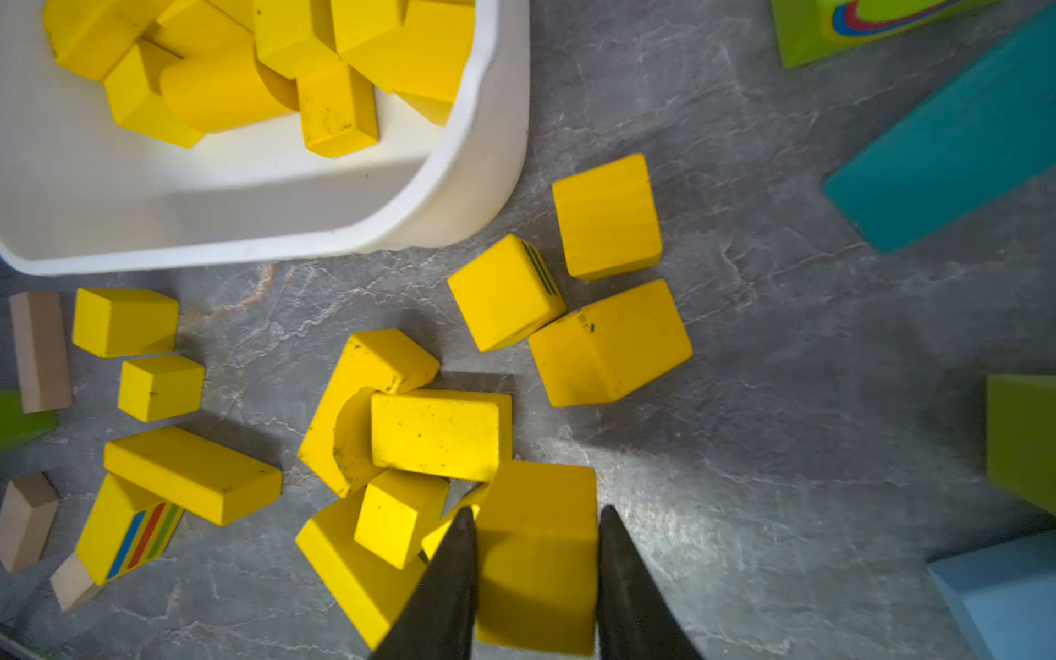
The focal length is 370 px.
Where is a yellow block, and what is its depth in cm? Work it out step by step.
Position in the image: (606, 209)
Opposite edges: (559, 229), (655, 209)
Size in the image = sqrt((655 - 559)^2 + (229 - 209)^2) = 98 px
Actual size ≈ 2.9 cm
Distance from the camera = focal length * actual size / size in the image = 370 * 2.9 / 98 = 10.9 cm
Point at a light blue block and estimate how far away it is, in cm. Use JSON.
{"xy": [933, 147], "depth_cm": 10.1}
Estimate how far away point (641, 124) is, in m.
0.140
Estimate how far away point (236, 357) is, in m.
0.207
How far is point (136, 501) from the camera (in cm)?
19.6
